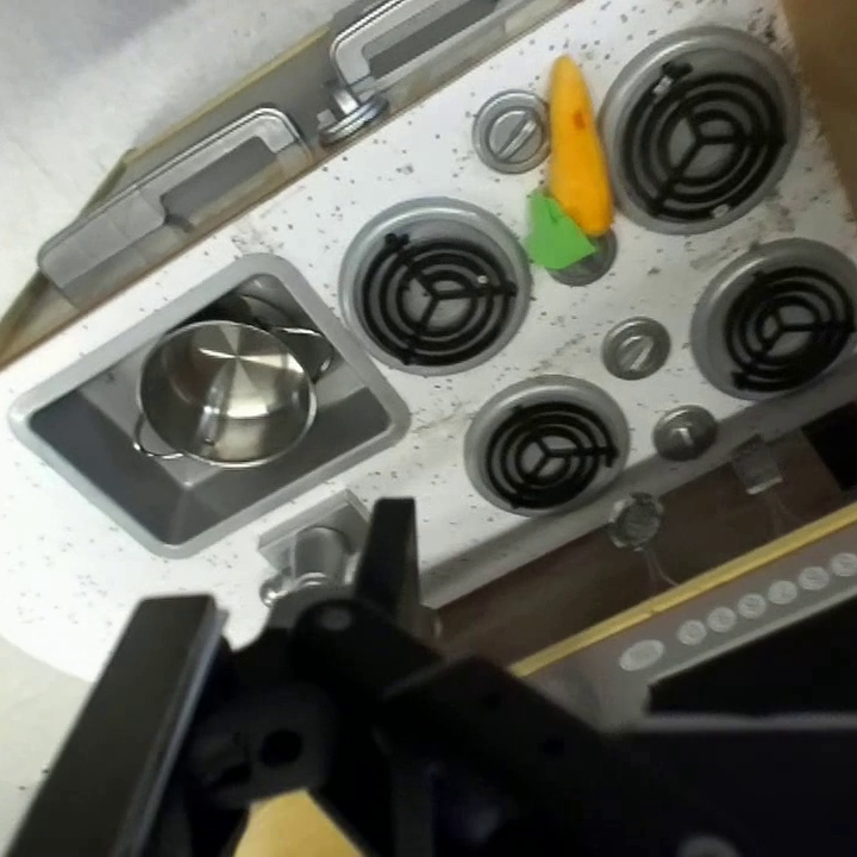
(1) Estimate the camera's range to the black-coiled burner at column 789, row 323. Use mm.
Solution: approx. 628 mm
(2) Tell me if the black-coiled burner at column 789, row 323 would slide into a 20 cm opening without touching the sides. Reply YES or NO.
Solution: YES
